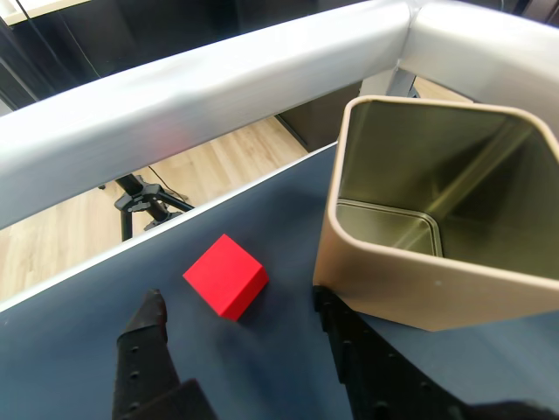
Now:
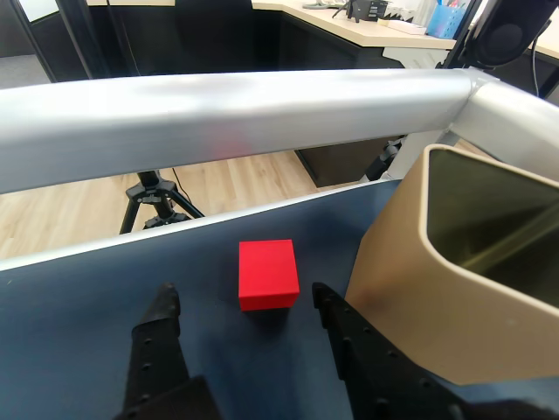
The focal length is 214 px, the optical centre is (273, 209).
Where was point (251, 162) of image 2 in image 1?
[236, 142]
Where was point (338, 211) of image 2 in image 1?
[301, 183]
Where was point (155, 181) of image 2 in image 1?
[140, 187]
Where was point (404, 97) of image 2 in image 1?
[333, 46]
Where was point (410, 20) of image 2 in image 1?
out of view
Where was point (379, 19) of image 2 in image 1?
out of view
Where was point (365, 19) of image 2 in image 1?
out of view
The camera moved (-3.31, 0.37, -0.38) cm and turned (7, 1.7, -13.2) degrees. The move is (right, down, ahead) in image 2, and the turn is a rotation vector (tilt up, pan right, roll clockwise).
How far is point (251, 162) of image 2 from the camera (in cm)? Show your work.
Match in image 1: (236, 142)
Lens distortion: small
Corrected for the turn = (236, 142) rotated by (-7, -1.7, 13.2) degrees = (244, 162)
Shift in x = 244 − 251 = -7 px, too small to triangulate
Estimated depth ≈ 110.8 cm
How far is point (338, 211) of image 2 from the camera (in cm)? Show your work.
Match in image 1: (301, 183)
Lens distortion: small
Corrected for the turn = (301, 183) rotated by (-7, -1.7, 13.2) degrees = (297, 215)
Shift in x = 297 − 338 = -41 px
Pixels from centre = 297 − 273 = 24 px
Depth = (focal length × move right − pixels from centre × move ahead) / shift = (214 × (-3.31) − 24 × (-0.38)) / (-41) = (-708.34 − (-9.12)) / (-41) = -699.22 / (-41) = 17.1 cm
